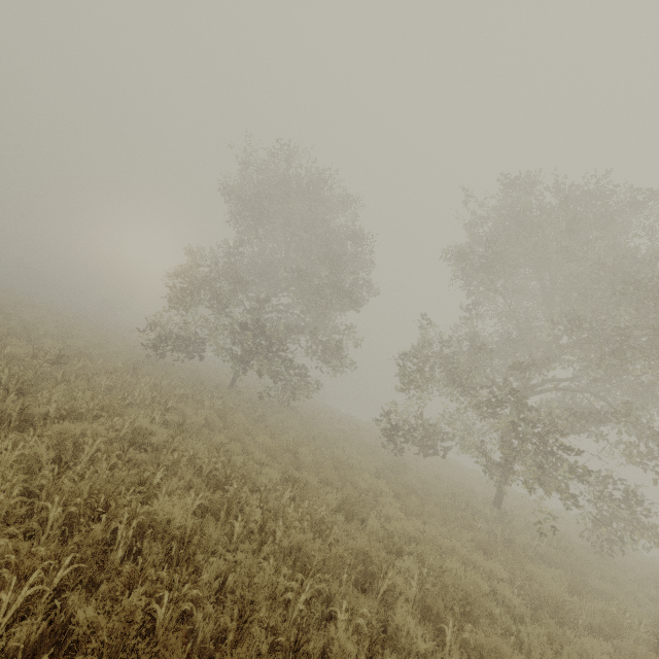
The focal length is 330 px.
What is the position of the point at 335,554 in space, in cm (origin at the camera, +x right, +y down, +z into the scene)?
(8, 329, 481)

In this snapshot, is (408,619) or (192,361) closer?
(408,619)

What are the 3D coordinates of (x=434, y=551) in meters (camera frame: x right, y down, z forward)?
(2.10, 4.45, 6.61)

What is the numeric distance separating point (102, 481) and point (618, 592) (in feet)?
38.9

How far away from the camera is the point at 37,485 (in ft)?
13.7

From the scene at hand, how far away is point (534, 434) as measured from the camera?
30.7 ft

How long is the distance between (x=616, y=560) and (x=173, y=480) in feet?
50.0

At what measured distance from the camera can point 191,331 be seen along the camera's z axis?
664 inches

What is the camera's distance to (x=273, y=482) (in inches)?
274

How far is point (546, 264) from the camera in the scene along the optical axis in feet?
44.5

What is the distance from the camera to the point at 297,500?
594cm

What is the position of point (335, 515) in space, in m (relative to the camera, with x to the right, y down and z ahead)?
(0.13, 4.10, 7.27)

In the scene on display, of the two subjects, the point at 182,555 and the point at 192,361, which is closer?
the point at 182,555

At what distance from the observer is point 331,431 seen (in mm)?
18062

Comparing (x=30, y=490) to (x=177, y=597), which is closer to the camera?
(x=177, y=597)

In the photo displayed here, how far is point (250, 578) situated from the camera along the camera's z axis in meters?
3.87

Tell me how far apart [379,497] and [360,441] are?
9.18m

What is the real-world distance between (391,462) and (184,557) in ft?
41.5

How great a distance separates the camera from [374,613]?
4371 mm

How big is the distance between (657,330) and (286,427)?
12551 mm

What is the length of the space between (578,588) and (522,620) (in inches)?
137

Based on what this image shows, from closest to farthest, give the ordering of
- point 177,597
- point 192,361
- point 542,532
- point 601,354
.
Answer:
point 177,597
point 542,532
point 601,354
point 192,361

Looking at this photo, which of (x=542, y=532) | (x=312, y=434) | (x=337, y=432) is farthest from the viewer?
(x=337, y=432)
